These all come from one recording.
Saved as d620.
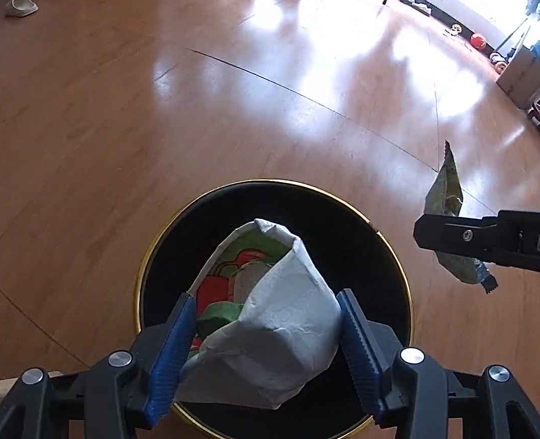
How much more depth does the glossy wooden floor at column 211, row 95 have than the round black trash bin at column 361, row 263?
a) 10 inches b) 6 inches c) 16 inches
c
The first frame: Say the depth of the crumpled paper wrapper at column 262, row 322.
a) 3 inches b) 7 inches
a
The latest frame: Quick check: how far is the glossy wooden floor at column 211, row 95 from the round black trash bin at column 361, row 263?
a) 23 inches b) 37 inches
a
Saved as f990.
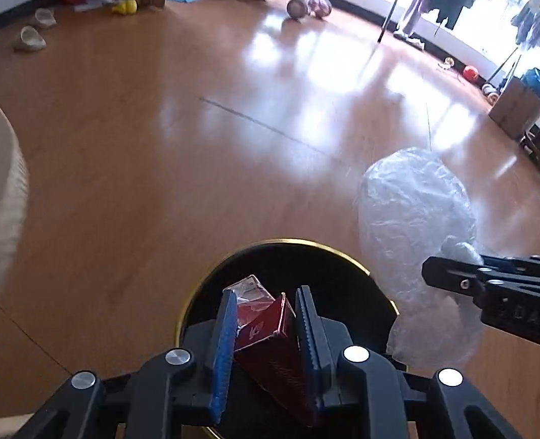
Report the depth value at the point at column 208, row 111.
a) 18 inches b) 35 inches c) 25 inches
b
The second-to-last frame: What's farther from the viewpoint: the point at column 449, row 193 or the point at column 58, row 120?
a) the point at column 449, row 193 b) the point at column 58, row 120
b
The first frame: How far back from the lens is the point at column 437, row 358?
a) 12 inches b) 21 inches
b
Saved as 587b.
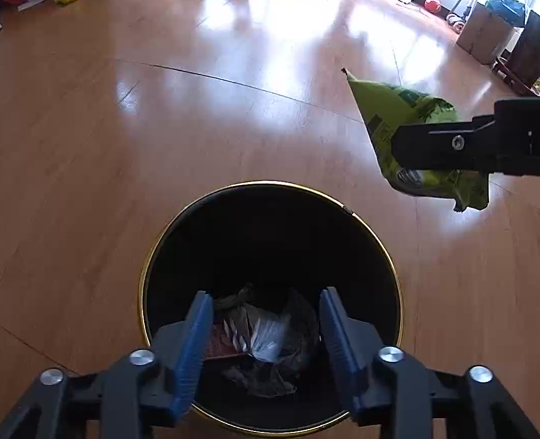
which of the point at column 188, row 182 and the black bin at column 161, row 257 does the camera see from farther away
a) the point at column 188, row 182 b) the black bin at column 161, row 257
a
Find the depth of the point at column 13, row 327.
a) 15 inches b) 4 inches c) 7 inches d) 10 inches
a
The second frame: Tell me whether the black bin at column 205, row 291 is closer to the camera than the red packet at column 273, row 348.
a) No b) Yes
a
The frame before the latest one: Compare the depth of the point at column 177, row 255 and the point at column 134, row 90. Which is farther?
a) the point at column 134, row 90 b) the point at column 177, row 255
a
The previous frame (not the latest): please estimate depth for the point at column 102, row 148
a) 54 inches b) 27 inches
b
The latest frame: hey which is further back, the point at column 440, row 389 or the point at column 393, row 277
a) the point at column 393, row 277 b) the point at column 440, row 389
a
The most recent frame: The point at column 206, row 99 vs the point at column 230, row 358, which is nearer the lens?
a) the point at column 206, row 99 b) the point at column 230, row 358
b
